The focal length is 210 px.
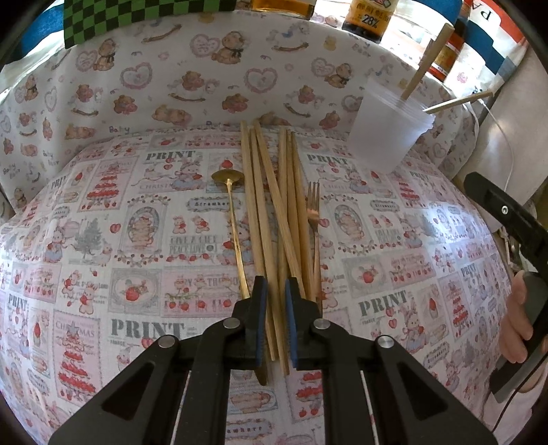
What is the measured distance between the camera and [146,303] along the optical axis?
11.4 centimetres

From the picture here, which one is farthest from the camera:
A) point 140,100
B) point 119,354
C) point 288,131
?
point 288,131

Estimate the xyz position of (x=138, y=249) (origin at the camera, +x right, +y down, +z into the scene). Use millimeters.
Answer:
(-99, 15, 133)

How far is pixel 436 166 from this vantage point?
13.38 inches

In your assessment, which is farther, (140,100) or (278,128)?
(278,128)

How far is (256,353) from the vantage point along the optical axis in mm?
67

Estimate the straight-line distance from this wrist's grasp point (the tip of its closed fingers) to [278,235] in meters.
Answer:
0.040

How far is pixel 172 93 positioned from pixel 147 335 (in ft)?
0.740

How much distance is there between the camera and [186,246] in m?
0.142

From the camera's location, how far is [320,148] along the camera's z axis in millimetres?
242

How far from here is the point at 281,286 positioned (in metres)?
0.132

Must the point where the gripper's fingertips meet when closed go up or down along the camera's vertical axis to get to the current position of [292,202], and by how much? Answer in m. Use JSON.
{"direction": "up", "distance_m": 0.057}

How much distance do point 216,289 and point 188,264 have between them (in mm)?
26

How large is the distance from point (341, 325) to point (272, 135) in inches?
8.33

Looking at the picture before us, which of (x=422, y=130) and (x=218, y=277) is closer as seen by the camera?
(x=218, y=277)

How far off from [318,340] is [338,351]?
12mm

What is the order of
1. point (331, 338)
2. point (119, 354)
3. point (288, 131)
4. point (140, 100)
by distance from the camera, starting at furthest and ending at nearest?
point (288, 131)
point (140, 100)
point (119, 354)
point (331, 338)

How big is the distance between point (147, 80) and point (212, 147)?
0.360ft

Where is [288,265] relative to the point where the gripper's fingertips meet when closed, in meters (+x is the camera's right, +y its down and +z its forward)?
(0.011, -0.010, 0.010)

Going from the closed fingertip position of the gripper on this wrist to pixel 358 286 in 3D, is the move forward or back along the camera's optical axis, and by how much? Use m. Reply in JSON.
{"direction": "forward", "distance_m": 0.019}

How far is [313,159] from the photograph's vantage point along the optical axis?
22.6cm

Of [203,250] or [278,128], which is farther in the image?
[278,128]

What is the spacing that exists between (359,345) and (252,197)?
13.7 cm

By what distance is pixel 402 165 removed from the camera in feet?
0.892

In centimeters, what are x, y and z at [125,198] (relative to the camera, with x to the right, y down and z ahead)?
(-13.1, -2.7, 15.4)

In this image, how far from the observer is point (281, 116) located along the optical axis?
0.238 meters

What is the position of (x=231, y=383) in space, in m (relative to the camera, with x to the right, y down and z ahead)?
(-0.025, 0.092, 0.099)
